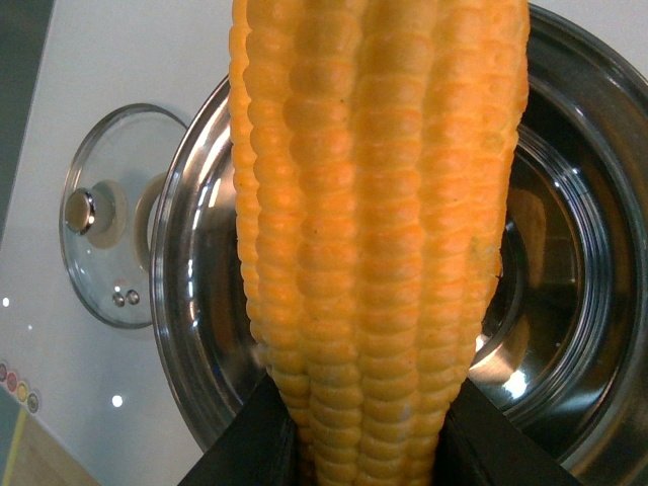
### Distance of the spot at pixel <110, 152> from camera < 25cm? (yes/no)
No

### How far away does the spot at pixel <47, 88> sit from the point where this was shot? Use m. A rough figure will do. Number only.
0.49

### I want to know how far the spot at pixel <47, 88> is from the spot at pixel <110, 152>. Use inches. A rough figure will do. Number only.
6

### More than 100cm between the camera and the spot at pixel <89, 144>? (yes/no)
No

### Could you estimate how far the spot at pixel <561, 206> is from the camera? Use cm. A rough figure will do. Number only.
18

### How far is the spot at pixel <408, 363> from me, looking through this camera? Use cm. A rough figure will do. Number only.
6

